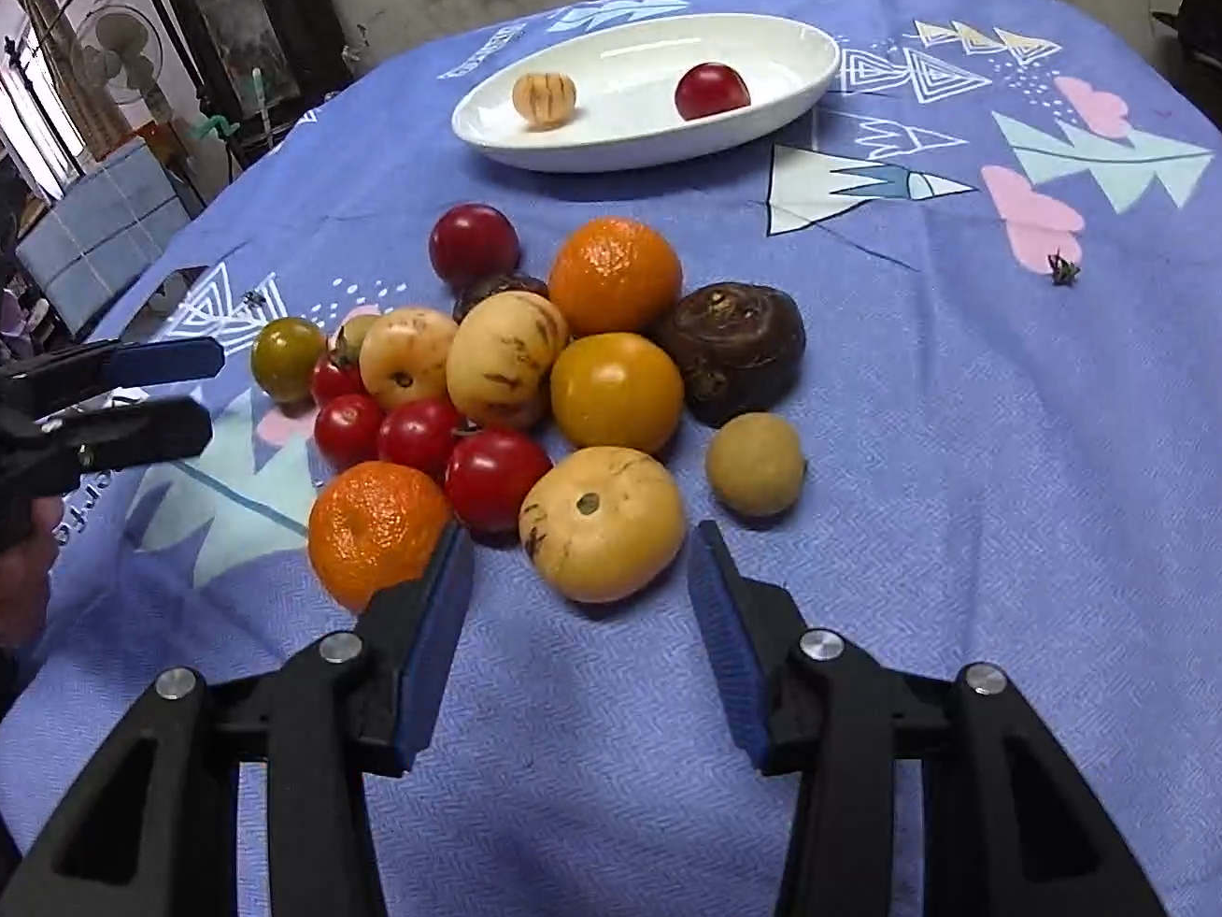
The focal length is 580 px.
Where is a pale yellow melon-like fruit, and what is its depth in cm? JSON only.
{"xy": [603, 522], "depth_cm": 13.3}
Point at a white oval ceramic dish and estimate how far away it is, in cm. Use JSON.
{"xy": [646, 91], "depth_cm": 36.6}
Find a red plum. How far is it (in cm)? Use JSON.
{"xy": [713, 93], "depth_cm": 26.2}
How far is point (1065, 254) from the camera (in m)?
0.173
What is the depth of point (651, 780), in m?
0.111
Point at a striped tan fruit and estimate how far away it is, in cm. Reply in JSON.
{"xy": [545, 100], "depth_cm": 32.9}
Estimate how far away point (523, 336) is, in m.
0.168
